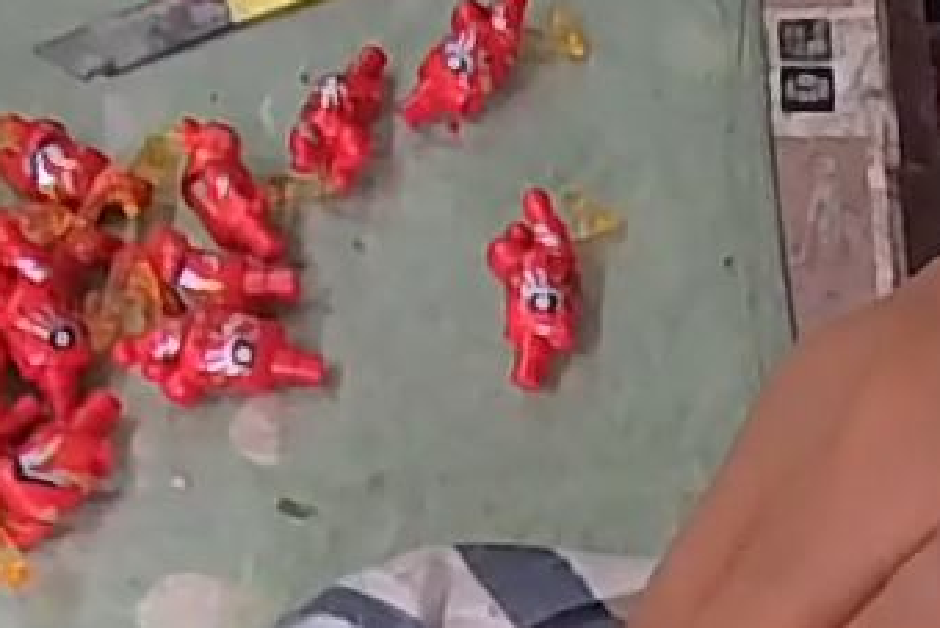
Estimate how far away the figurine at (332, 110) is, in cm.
36.8
